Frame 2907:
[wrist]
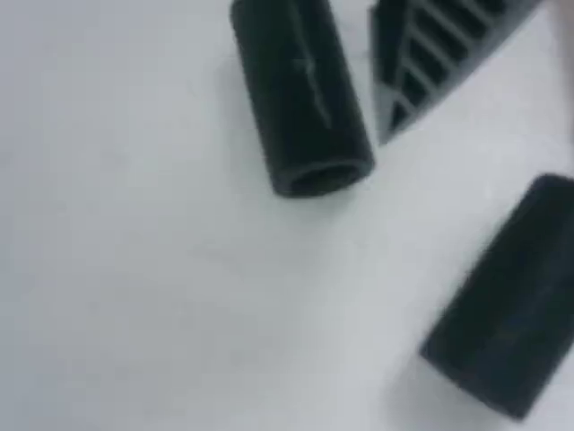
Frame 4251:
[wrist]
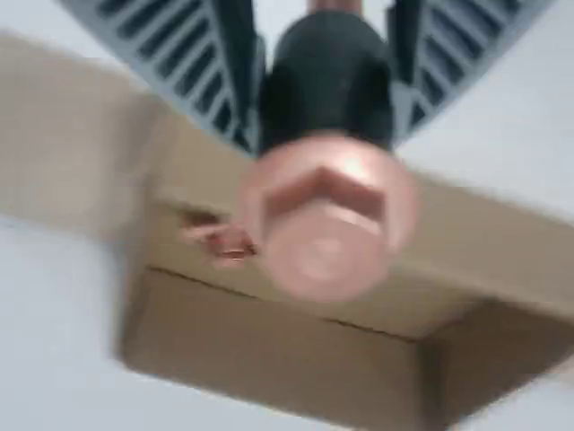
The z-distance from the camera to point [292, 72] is 11 cm.
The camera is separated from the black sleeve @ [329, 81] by 10 cm.
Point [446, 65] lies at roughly 9 cm from the camera.
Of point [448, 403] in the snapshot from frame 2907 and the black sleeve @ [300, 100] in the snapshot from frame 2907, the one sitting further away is point [448, 403] in the snapshot from frame 2907.
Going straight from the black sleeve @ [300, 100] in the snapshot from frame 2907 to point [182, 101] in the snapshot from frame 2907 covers 6 cm.
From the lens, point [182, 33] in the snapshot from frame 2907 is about 14 cm away.
